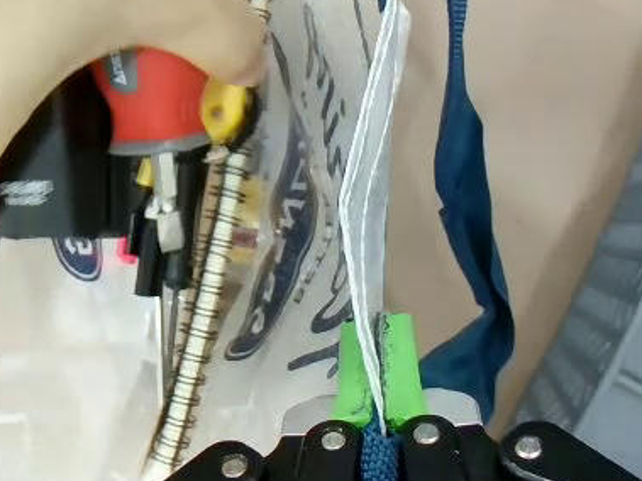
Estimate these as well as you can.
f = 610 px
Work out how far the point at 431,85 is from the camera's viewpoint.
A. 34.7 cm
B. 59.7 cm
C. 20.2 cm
A. 34.7 cm
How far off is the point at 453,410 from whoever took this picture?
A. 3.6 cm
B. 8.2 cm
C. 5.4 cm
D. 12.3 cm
D. 12.3 cm
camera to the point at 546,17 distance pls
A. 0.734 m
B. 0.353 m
B. 0.353 m
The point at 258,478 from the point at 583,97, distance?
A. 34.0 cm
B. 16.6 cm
A. 34.0 cm
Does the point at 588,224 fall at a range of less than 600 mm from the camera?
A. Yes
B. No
A. Yes
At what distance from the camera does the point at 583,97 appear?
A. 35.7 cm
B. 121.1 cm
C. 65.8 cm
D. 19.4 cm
A. 35.7 cm
